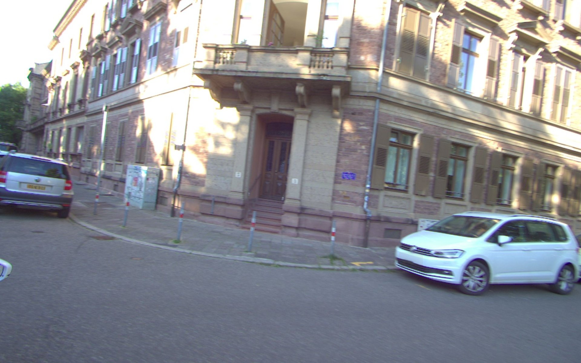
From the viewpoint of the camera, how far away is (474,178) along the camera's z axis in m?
11.1

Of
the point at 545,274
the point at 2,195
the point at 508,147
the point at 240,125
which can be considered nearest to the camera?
the point at 545,274

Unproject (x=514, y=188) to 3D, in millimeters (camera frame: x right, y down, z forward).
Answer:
(9092, -52, 12165)

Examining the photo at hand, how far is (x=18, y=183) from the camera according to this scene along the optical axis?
755 cm

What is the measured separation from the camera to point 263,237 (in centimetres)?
916

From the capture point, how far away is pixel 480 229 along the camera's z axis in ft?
24.5

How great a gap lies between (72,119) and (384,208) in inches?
971

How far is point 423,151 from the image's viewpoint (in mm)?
10181

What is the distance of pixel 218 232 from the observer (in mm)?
9076

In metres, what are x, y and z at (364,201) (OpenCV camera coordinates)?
(2.33, 0.35, 9.52)

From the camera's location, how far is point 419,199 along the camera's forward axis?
10309 millimetres

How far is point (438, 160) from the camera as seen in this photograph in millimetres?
10413

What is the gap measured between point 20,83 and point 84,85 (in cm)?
4822

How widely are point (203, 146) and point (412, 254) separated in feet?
24.9

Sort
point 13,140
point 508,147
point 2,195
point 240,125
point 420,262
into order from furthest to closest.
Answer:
1. point 13,140
2. point 508,147
3. point 240,125
4. point 2,195
5. point 420,262

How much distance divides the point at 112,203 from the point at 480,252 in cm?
1329

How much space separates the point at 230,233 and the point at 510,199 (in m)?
11.3

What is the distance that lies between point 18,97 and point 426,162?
2706 inches

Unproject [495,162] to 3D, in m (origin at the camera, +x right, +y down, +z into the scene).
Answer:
(7.83, -0.99, 11.47)

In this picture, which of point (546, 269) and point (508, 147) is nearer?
point (546, 269)

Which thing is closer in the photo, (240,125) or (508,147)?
(240,125)

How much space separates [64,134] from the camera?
80.2 feet

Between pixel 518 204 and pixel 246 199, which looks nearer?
pixel 246 199
